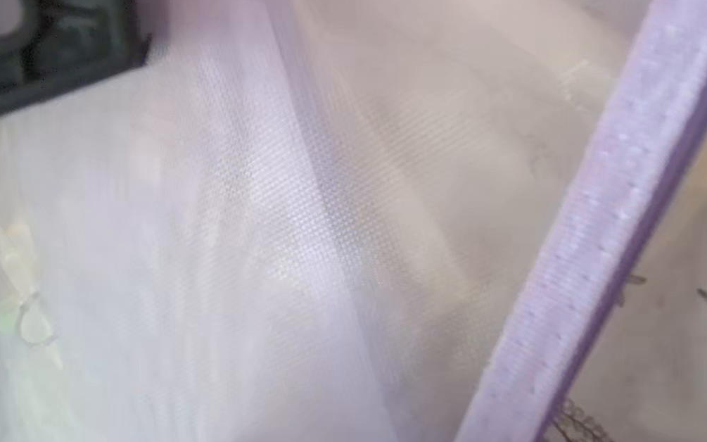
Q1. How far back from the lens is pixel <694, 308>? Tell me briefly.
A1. Close to 8.4 centimeters.

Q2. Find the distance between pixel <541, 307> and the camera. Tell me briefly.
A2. 8.3 centimeters or so.

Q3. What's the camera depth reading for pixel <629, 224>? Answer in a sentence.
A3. It's roughly 7.9 centimeters from the lens.

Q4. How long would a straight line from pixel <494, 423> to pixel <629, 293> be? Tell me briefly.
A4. Just about 3.4 centimeters.

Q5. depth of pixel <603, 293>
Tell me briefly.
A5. Somewhere near 8.0 centimeters.

